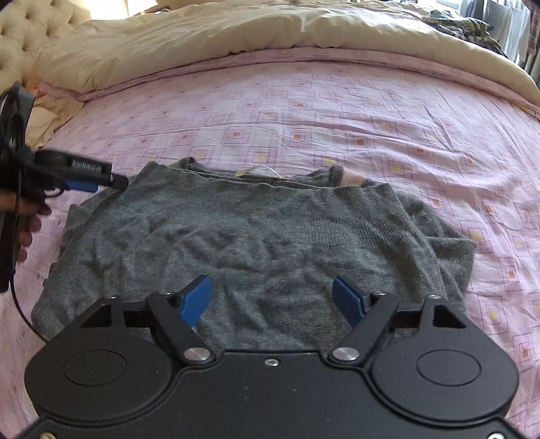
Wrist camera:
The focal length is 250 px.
> depth from camera for the surface at x=138, y=251
A. 45.5 centimetres
B. 20.9 centimetres
C. 9.6 centimetres
B
> Length of the straight line joining the pink bedsheet at x=338, y=127 and the pale label at x=259, y=171?
A. 13.2 centimetres
B. 4.0 centimetres
C. 7.3 centimetres
A
> Would you say the pink bedsheet at x=338, y=127 is behind the cream duvet at x=209, y=34, depth-wise, from the camera's view?
A. Yes
B. No
B
> please estimate depth for the surface at x=187, y=113
A. 63.7 centimetres
B. 24.1 centimetres
C. 39.1 centimetres
D. 103.6 centimetres
C
